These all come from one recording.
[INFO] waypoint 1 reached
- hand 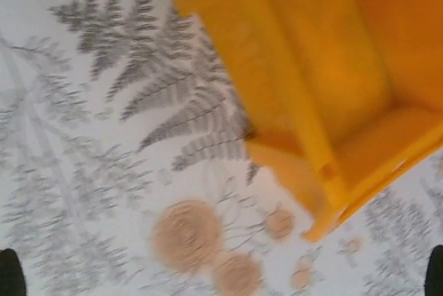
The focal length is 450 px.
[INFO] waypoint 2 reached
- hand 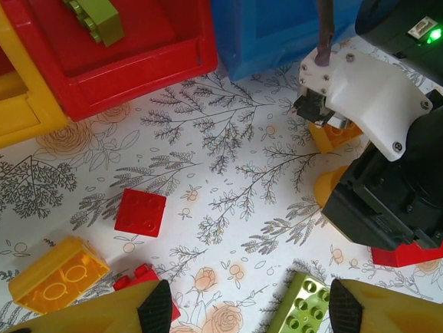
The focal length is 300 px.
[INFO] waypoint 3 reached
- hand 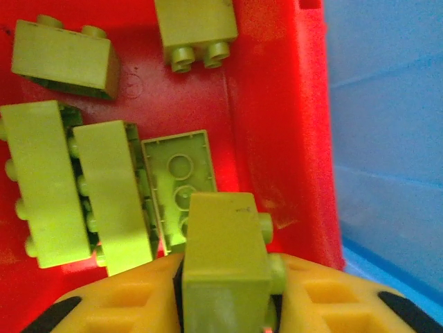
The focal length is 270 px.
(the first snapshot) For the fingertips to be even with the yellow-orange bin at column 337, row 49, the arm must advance 19.3 cm.
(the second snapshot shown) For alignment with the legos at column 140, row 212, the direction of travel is left.
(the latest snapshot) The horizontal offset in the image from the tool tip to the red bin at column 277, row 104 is 1.6 cm right.
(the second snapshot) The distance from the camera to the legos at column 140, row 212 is 21.9 cm.
